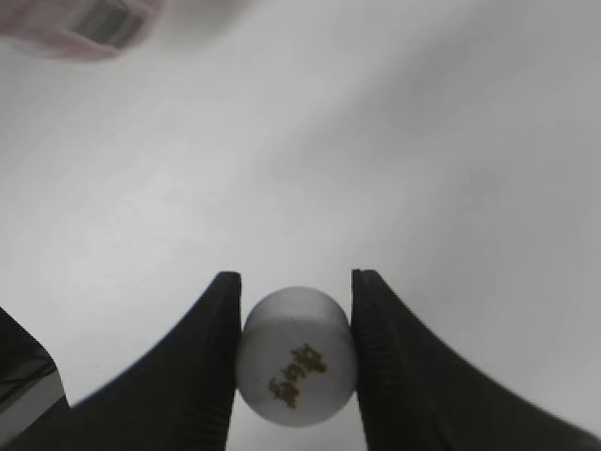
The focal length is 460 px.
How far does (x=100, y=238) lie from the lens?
27.7 cm

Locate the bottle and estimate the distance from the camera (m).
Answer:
(84, 23), 0.215 m

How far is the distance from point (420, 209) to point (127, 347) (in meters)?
0.196

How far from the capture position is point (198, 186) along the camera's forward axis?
0.272 m

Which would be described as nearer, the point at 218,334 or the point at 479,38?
the point at 218,334

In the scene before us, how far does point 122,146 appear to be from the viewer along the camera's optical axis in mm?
271

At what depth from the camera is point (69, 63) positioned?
267mm

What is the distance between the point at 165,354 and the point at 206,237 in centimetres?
19.8

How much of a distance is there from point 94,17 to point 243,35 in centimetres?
7.9

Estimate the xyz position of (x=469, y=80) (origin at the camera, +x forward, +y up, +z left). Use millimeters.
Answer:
(258, 71, -93)

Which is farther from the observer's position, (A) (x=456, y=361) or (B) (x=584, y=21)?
(B) (x=584, y=21)

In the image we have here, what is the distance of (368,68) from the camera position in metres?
0.260

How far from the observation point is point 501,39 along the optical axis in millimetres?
256

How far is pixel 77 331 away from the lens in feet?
0.931

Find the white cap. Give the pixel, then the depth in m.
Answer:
(296, 357), 0.104 m

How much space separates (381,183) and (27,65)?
0.215 metres

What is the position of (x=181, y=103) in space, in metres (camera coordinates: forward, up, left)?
(0.268, 0.061, 0.070)

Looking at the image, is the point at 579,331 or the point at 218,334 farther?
the point at 579,331

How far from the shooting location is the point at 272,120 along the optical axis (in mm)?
266
